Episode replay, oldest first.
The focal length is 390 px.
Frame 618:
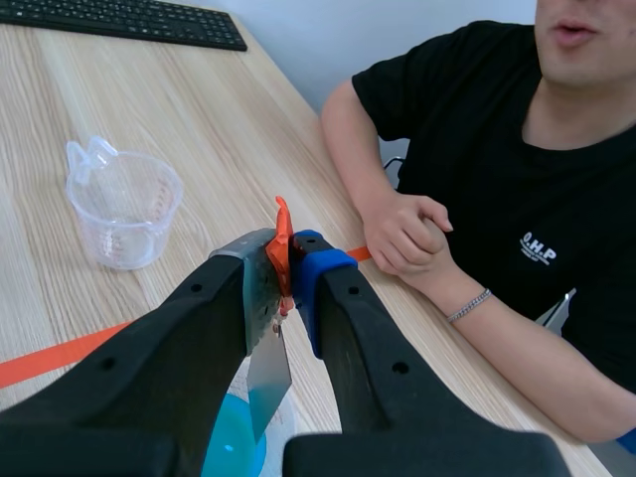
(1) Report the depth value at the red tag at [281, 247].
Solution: around 11.9 centimeters
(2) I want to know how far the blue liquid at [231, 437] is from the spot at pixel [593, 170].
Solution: around 49.4 centimeters
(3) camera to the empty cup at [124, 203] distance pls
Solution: around 40.4 centimeters
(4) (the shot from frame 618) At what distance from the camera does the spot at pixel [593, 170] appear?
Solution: around 46.5 centimeters
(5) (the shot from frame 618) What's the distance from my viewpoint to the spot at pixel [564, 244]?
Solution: around 50.3 centimeters
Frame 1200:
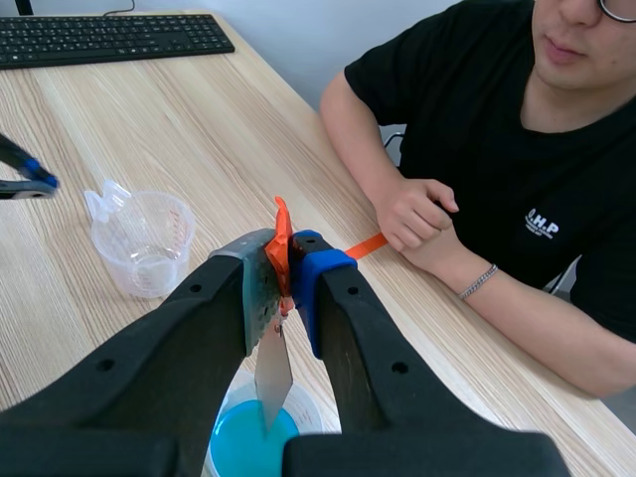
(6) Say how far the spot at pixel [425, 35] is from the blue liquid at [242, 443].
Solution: around 57.0 centimeters
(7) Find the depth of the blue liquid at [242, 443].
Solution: around 35.0 centimeters
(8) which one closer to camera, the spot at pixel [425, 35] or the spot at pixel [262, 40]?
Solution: the spot at pixel [425, 35]
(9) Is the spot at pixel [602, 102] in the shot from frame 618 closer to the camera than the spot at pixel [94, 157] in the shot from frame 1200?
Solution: yes
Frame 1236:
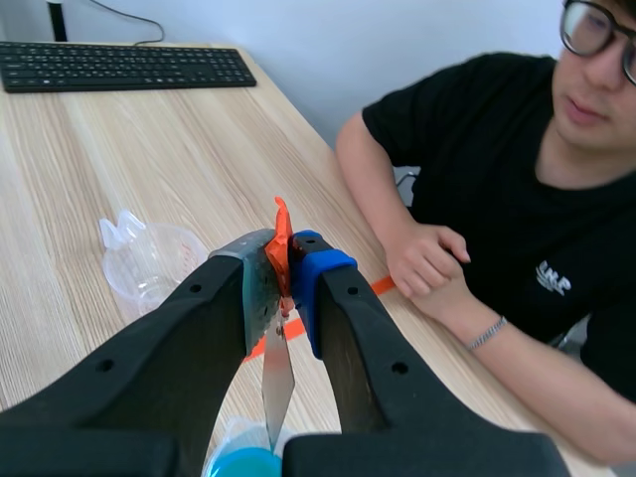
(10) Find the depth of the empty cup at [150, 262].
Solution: around 43.0 centimeters
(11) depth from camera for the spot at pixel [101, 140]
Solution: around 56.8 centimeters
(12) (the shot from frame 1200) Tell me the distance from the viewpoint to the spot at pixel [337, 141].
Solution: around 63.1 centimeters
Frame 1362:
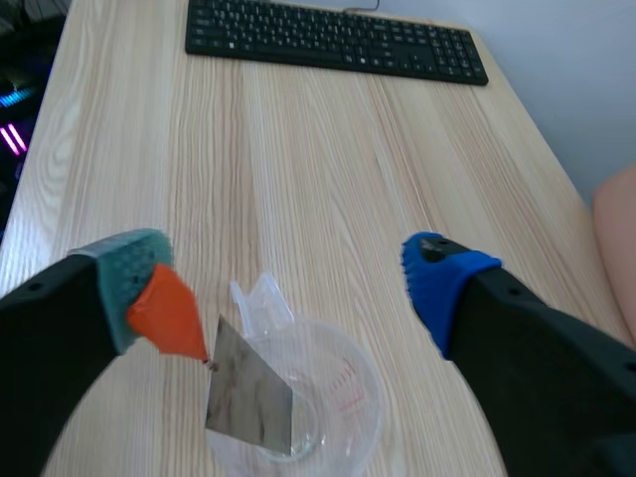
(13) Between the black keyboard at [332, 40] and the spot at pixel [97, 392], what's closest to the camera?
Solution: the spot at pixel [97, 392]
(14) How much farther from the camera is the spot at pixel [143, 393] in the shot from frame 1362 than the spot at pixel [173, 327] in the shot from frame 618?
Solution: 19.3 centimeters
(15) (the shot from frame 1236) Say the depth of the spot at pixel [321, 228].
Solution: around 59.5 centimeters
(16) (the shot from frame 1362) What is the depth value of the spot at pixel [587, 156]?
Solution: around 66.2 centimeters
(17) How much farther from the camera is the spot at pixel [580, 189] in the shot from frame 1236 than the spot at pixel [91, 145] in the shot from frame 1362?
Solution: 11.4 centimeters
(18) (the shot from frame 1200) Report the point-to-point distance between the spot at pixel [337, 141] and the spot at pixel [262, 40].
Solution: around 40.5 centimeters
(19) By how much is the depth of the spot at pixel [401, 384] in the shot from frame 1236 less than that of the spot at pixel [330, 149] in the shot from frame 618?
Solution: 57.7 centimeters
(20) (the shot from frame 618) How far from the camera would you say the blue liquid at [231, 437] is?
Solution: around 31.2 centimeters
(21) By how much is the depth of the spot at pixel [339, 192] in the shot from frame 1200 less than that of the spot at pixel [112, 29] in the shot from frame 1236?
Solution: 26.3 centimeters
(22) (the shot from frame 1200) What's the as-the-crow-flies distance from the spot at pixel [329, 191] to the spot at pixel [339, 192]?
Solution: around 1.6 centimeters
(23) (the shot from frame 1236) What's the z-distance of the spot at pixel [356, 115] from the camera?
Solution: around 68.0 centimeters
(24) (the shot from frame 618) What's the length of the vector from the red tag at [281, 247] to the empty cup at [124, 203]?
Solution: around 34.7 centimeters
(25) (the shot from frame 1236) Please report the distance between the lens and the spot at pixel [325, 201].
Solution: around 63.4 centimeters
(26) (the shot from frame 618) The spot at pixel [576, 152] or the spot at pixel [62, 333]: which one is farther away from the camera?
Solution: the spot at pixel [576, 152]
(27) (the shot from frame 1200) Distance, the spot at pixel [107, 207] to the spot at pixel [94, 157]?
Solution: around 17.2 centimeters
